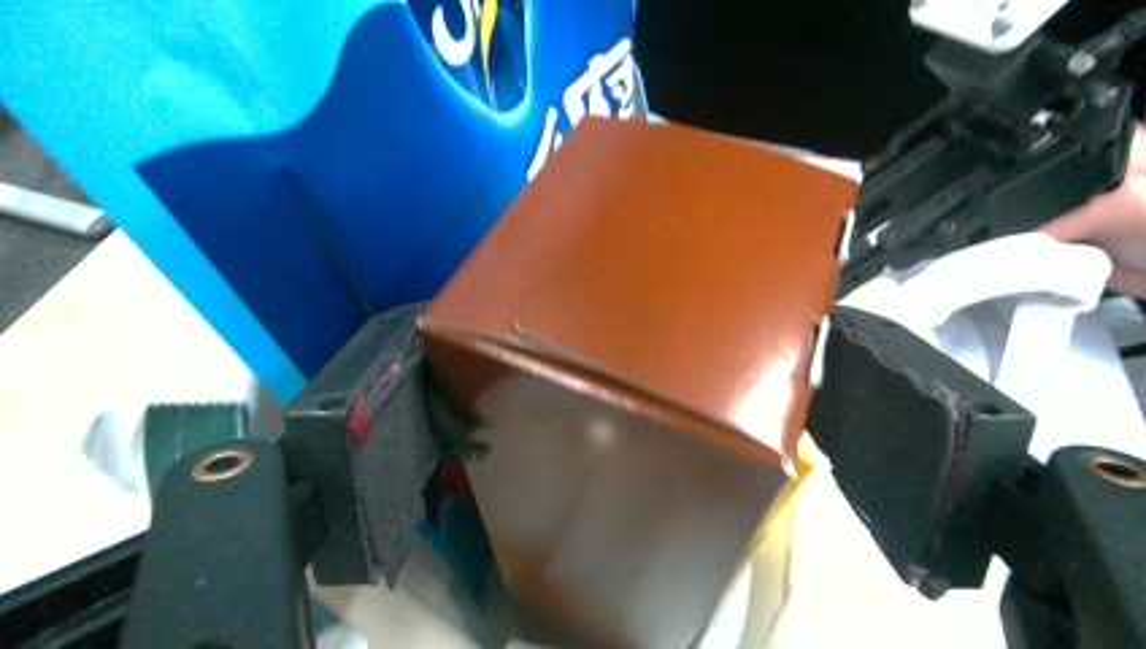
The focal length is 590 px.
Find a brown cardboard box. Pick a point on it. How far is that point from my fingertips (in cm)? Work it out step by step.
Where the fingertips would meet: pixel (625, 335), depth ≈ 11.2 cm
Brown cardboard box: pixel (623, 320), depth ≈ 7.5 cm
Ahead = object depth - fingertip depth = 7.5 - 11.2 = -3.7 cm
Right of the fingertips ≈ -0.3 cm
Down from the fingertips ≈ -0.3 cm
Straight-line distance = √(ahead² + right² + down²) = √((-3.7)² + (-0.3)² + (-0.3)²) = 3.7 cm
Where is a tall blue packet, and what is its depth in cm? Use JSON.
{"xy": [304, 141], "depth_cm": 8.0}
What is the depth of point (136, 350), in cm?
30.0
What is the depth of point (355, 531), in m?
0.071
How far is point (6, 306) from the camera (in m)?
1.108
